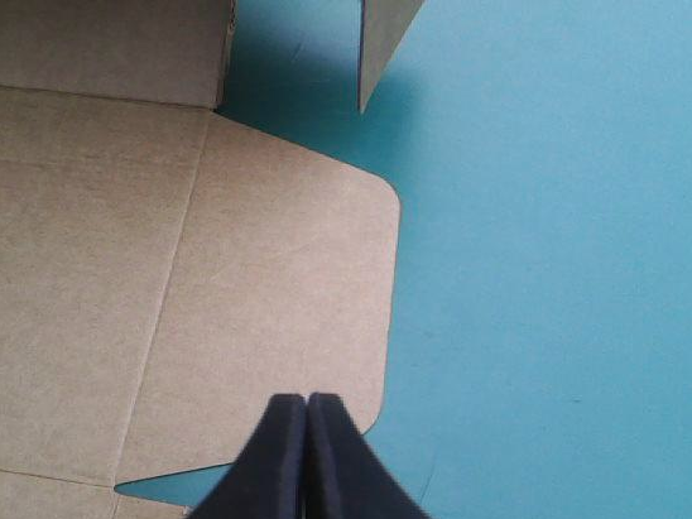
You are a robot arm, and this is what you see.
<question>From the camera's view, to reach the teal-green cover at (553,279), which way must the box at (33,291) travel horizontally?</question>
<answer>Right.</answer>
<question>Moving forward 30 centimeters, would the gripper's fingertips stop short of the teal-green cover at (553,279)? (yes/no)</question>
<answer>No.</answer>
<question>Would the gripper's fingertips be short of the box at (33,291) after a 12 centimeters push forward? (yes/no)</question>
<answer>Yes.</answer>
